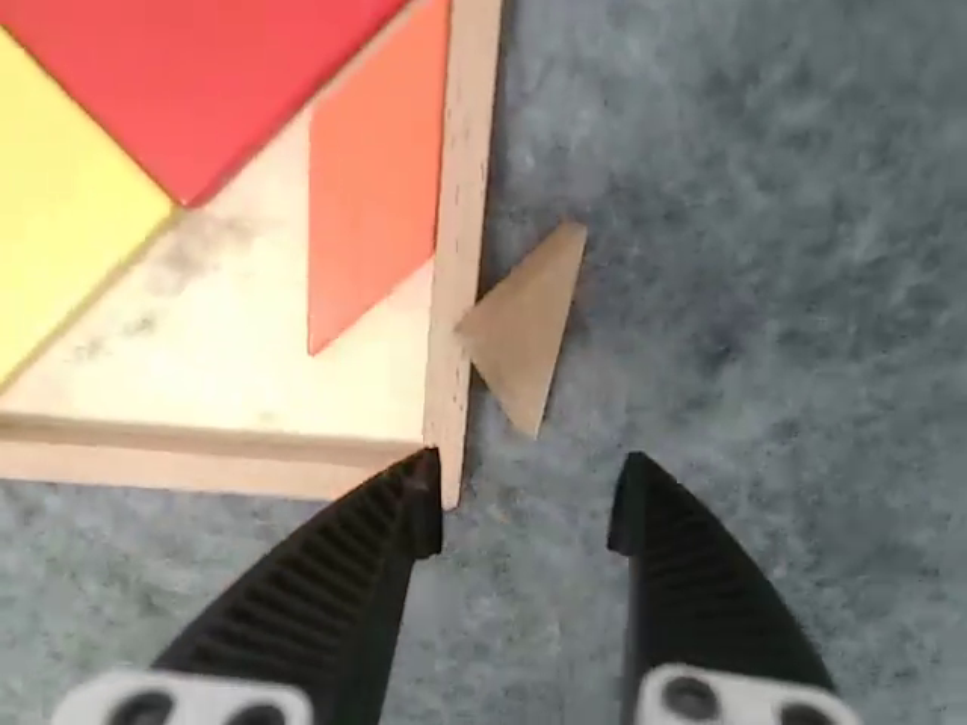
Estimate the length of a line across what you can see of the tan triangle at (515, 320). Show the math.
Physical size ~ 2.1 cm
Endpoints: (471, 309), (563, 332)
Size in the image = sqrt((563 - 471)**2 + (332 - 309)**2) = 95 px
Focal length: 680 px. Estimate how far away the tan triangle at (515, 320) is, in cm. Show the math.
Depth = focal length * physical size / size in the image = 680 * 2.1 / 95 = 15.0 cm
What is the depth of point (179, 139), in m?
0.129
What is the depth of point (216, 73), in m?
0.125
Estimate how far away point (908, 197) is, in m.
0.143
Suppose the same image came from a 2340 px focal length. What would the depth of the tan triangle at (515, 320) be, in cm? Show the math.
Depth = focal length * physical size / size in the image = 2340 * 2.1 / 95 = 51.7 cm
